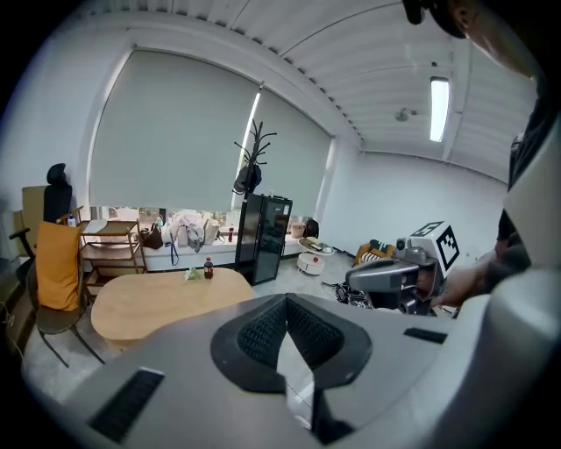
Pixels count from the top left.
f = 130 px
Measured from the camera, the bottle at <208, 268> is 0.8m away.
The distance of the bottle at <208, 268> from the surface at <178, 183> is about 1.1m.
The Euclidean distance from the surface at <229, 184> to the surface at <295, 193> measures 1.1m.
